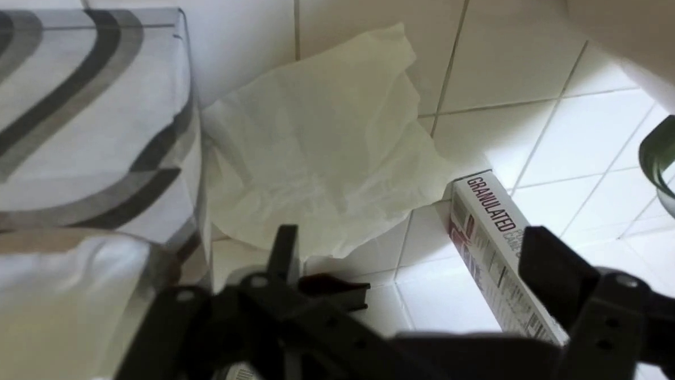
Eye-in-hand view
Prompt: Would you say the surface at (40, 10) sits under 10 centimeters away from the camera? True or false?
Response: False.

Prompt: How far away does the surface at (370, 183) sit from the point where this was shot? Round it. Use a full sentence.
Response: Looking through the camera, the surface at (370, 183) is about 34 centimeters away.

Prompt: Tell me the distance from the viewpoint to the surface at (604, 215). Round it. Use a full sentence.
Response: In camera coordinates, the surface at (604, 215) has a depth of 53 centimeters.

Prompt: The surface at (279, 142) vs the surface at (430, 209): is the first one nearer the camera? True or false?
Response: True.

Prompt: dist the surface at (351, 313) to the surface at (430, 209)? Round it. Use a full sentence.
Response: From the surface at (351, 313) to the surface at (430, 209) it is 17 centimeters.

